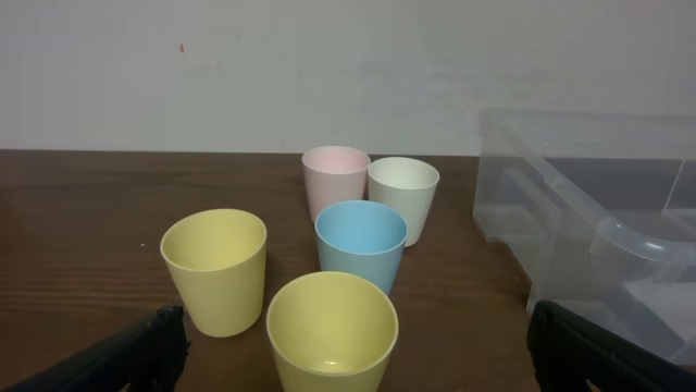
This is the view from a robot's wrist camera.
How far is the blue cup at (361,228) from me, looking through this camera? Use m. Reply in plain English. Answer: From where the picture was taken, the blue cup at (361,228) is about 0.322 metres away.
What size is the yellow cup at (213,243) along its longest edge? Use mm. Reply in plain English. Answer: Lengthwise, the yellow cup at (213,243) comes in at around 99 millimetres.
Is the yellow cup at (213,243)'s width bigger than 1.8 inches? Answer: yes
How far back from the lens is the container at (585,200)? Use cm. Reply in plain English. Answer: The distance between the lens and the container at (585,200) is 24.5 centimetres.
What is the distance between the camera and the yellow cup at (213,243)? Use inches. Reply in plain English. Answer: The estimated depth of the yellow cup at (213,243) from the camera is 11.6 inches.
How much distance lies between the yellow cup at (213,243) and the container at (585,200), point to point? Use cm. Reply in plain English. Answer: The yellow cup at (213,243) and the container at (585,200) sit about 28.5 centimetres from each other.
